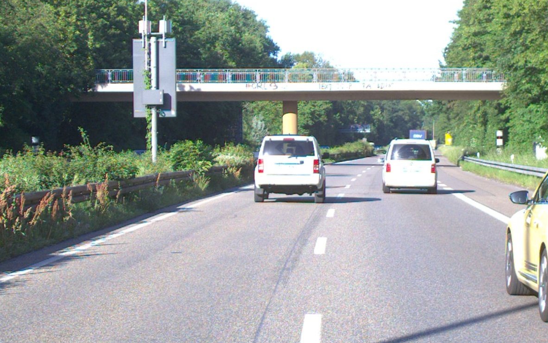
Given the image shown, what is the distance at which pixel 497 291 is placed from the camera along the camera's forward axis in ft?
54.9

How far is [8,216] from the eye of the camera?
1962 cm

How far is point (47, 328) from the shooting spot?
12958mm

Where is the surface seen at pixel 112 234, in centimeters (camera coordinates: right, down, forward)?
(-259, 100, 2553)

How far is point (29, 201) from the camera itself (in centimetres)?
2252

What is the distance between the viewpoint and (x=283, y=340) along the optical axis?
1243 cm

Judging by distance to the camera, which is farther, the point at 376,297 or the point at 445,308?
the point at 376,297

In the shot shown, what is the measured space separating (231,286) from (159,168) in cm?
2352

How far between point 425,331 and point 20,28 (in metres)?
66.9

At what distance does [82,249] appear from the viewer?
21.9m

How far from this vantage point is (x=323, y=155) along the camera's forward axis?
4043 centimetres

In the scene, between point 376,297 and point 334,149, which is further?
point 334,149

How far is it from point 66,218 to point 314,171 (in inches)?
667

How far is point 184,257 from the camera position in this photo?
2049 centimetres

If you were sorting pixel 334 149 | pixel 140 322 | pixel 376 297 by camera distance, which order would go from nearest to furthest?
pixel 140 322 → pixel 376 297 → pixel 334 149

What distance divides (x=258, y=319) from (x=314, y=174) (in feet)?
87.1

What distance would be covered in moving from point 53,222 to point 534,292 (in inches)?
393

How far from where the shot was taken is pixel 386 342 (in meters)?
12.4

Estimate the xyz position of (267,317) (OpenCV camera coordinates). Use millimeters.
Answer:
(-59, 1282, 14083)

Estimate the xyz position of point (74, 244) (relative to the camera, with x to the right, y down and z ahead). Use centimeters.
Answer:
(-288, 105, 2296)

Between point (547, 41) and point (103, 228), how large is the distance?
47.6 meters

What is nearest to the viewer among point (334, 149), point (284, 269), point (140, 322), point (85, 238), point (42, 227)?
point (140, 322)

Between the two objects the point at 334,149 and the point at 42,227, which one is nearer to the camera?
the point at 42,227
